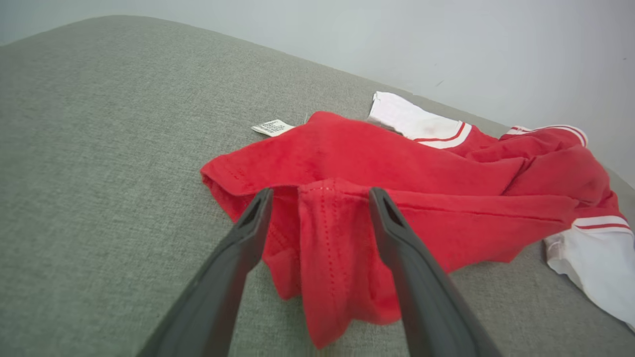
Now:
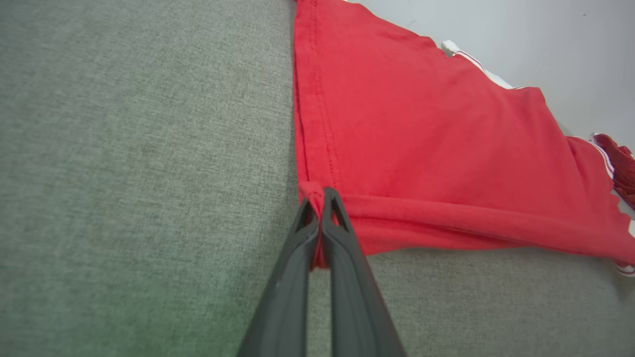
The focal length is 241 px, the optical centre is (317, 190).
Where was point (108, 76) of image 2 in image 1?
[174, 246]
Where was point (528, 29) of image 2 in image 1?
[567, 80]
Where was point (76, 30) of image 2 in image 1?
[143, 193]
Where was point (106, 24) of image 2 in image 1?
[170, 179]
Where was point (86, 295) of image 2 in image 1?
out of view
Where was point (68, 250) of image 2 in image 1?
out of view
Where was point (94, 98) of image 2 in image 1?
[162, 277]
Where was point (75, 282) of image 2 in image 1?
out of view
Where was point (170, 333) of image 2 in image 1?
out of view
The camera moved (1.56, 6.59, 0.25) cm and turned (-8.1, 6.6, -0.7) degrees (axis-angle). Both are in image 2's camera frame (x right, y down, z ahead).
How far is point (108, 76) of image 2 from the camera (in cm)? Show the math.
Same point in image 1: (174, 246)
Lens distortion: too large to triangulate
Depth by eye: about 11.0 cm
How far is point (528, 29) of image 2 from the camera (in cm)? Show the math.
Same point in image 1: (567, 80)
Lens distortion: too large to triangulate
Depth by eye: about 53.5 cm
